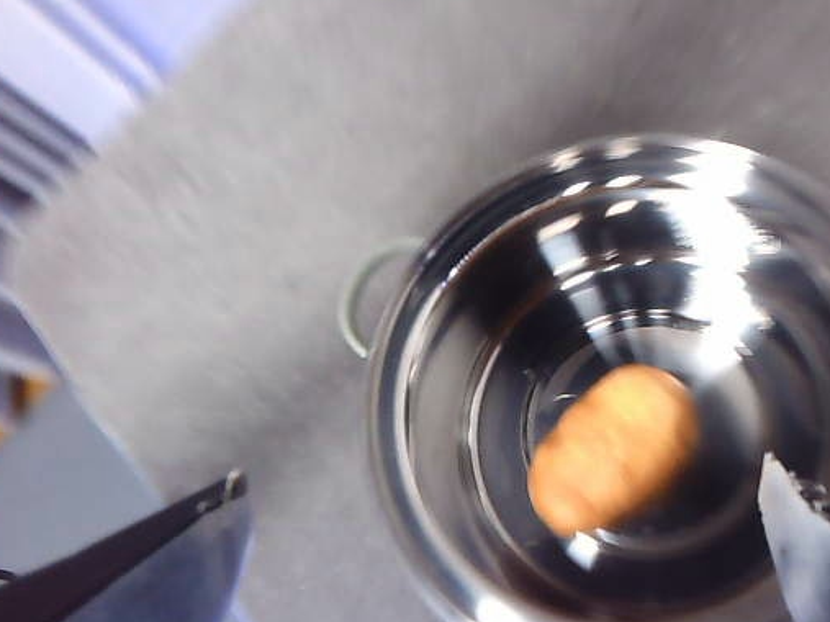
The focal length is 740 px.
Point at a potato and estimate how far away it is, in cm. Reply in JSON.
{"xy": [619, 447], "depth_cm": 33.7}
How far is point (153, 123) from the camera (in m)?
0.653
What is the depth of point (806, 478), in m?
0.352
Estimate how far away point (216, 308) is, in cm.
56.2
